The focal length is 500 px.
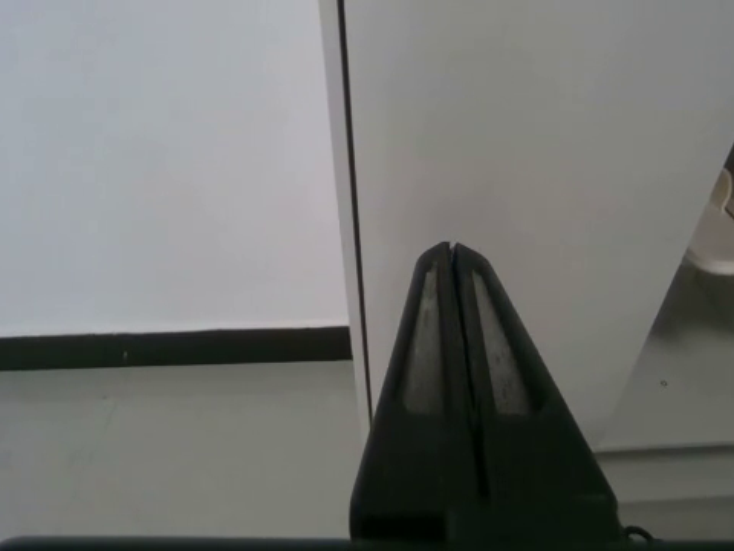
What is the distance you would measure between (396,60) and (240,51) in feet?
1.042

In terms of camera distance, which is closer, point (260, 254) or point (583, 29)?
point (583, 29)

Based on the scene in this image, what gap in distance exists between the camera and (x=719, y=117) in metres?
0.266

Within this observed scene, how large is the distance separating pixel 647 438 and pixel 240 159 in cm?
53.3

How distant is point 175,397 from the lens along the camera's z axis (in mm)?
738

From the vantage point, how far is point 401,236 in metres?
0.309

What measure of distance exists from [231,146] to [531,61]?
398 millimetres

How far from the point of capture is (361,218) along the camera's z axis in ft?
0.979

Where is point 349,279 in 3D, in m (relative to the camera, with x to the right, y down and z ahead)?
(-0.011, 0.002, 0.323)

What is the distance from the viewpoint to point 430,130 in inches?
10.50

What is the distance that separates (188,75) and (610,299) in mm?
449

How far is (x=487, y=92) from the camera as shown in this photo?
255mm

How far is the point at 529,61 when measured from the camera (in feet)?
0.807

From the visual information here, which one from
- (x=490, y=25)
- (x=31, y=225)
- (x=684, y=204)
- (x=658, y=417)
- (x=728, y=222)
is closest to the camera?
(x=490, y=25)

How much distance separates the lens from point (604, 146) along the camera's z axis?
276 mm

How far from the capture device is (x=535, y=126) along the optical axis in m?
0.267

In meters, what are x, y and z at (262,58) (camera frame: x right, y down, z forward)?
(-0.102, -0.213, 0.508)

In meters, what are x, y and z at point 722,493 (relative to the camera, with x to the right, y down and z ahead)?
(0.433, 0.266, 0.573)

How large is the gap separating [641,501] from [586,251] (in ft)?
1.414

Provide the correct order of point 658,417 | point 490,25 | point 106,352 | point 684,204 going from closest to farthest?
point 490,25
point 684,204
point 658,417
point 106,352

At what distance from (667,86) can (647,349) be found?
0.427 metres

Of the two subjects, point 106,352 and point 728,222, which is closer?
point 728,222

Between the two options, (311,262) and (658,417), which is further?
(311,262)
